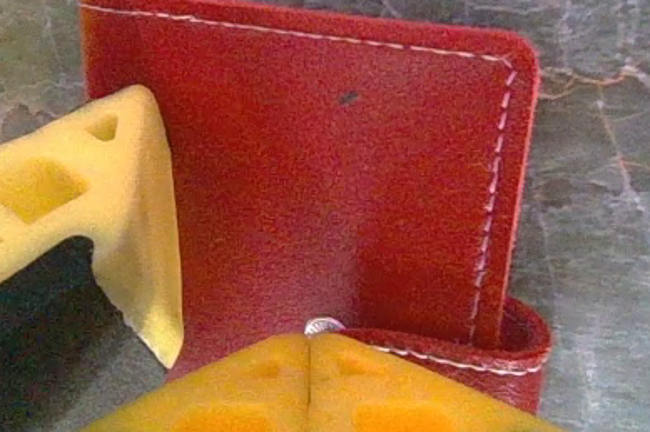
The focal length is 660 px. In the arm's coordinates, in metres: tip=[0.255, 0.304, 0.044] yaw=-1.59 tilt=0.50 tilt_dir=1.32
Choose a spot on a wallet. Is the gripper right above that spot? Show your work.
Wallet: pixel (336, 159)
Spot straight below the gripper: (360, 303)
Offset right in the image ≈ -0.004 m
Offset up in the image ≈ 0.025 m
Image right, in the arm's axes = (cos(yaw), sin(yaw)) = (cos(-1.59), sin(-1.59)) = (-0.019, -1.000)
Image up, in the arm's axes = (-sin(yaw), cos(yaw)) = (1.000, -0.019)
Move = offset right × image right + offset up × image up = -0.004 × (-0.019, -1.000) + 0.025 × (1.000, -0.019) = (0.025, 0.004) m
New position = tip + move = (0.255, 0.304) + (0.025, 0.004) = (0.280, 0.308) m
Length of the move = √(0.025² + 0.004²) = 0.025 m
Lined up (within 0.02 m)? 0.025 ≥ 0.02, so no
